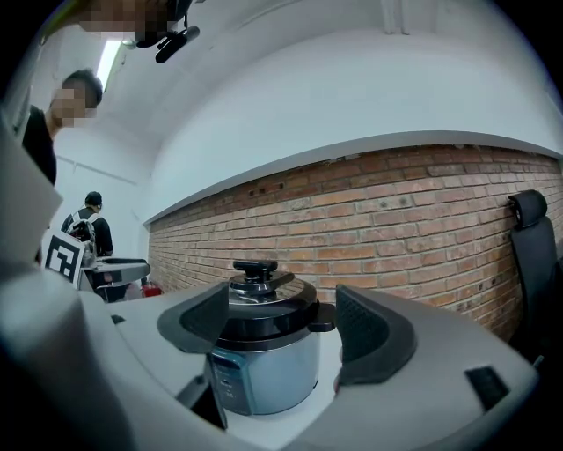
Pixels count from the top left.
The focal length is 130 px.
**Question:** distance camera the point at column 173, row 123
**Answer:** about 67.2 in

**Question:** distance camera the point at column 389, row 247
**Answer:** about 16.0 in

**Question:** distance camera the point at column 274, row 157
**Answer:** about 20.9 in

